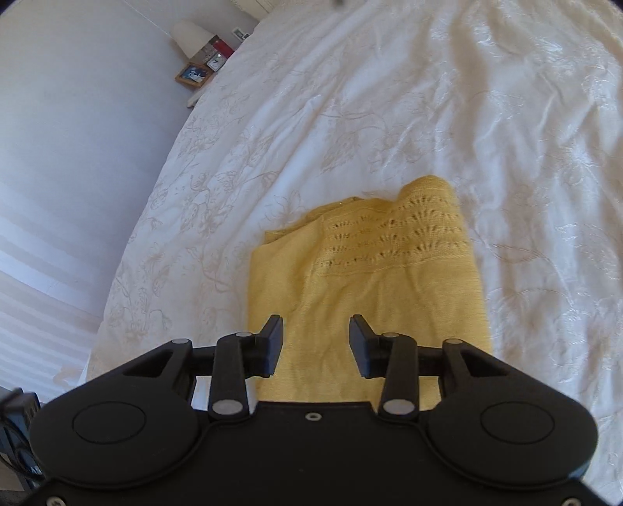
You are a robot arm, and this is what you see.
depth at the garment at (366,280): 21.6 cm
